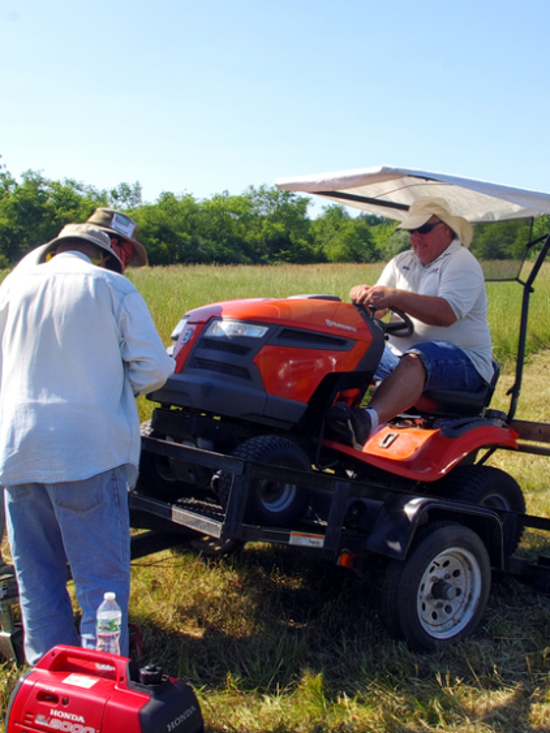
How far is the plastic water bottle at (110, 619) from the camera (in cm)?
240.8
